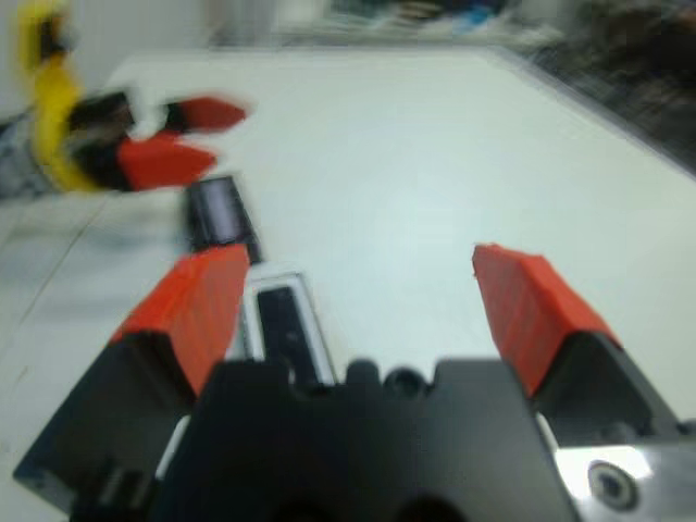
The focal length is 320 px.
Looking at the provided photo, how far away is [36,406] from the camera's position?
7.21 inches

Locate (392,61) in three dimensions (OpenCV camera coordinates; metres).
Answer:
(0.074, -0.489, 0.718)

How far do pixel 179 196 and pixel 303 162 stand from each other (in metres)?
0.142

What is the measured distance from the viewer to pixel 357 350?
0.230 meters

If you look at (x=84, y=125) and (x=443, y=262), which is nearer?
(x=84, y=125)

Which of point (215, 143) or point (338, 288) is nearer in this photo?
point (338, 288)

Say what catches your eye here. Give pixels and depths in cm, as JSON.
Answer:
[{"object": "lid", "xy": [221, 212], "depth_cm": 27.3}, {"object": "box", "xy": [260, 326], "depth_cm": 21.7}]

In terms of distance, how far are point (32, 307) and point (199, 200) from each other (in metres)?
0.140

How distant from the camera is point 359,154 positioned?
41.4 centimetres

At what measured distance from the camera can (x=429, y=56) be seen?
0.796 meters

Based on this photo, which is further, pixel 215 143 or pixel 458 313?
pixel 215 143

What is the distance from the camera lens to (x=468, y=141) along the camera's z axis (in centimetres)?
48.3

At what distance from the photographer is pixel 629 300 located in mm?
299

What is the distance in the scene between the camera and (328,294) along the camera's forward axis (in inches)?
10.24

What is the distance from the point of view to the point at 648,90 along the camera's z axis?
215.7 centimetres

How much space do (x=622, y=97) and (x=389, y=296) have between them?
2.873 m

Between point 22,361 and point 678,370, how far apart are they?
0.471 m

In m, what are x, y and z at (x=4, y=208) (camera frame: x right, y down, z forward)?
(-0.328, -0.068, 0.290)
